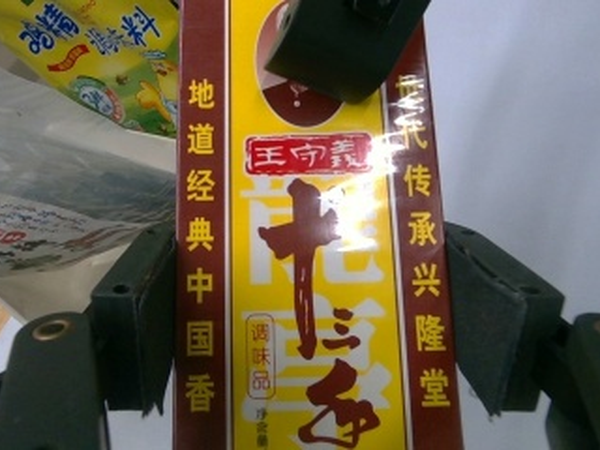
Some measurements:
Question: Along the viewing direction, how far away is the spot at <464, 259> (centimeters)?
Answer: Estimated at 7.7 cm.

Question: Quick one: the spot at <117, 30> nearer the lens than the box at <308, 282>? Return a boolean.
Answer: false

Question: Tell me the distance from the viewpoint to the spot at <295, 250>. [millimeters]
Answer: 78 mm, roughly.

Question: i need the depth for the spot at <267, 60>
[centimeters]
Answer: It's 7.9 cm away.

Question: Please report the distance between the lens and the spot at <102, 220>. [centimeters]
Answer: The depth is 19.1 cm.

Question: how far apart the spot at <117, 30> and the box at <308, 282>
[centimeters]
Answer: ~21.4 cm

